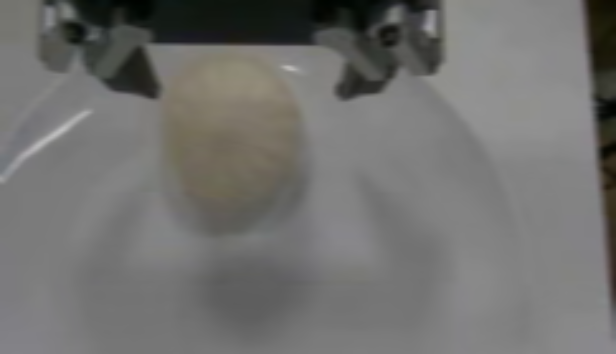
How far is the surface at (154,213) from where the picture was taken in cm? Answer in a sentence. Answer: From where the picture was taken, the surface at (154,213) is about 27.8cm away.
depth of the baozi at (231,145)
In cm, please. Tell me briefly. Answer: The baozi at (231,145) appears at a camera distance of 28.0cm.
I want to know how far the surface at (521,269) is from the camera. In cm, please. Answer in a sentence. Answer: As far as I can tell, the surface at (521,269) is 27.1cm from the camera.
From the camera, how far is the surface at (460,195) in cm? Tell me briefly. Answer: The surface at (460,195) lies at roughly 28.0cm from the camera.
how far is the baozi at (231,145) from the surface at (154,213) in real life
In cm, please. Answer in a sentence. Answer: Going straight from the surface at (154,213) to the baozi at (231,145) covers 6.2cm.
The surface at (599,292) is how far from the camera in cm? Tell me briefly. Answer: The surface at (599,292) appears at a camera distance of 27.8cm.
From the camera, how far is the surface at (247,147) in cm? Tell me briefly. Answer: The surface at (247,147) lies at roughly 28.1cm from the camera.
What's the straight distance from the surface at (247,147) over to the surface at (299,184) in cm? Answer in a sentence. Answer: The segment joining the surface at (247,147) and the surface at (299,184) has a length of 3.8cm.
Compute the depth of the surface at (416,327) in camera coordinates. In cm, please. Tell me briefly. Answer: The camera depth at the surface at (416,327) is 26.9cm.
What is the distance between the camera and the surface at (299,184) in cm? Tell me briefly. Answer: The depth of the surface at (299,184) is 28.1cm.
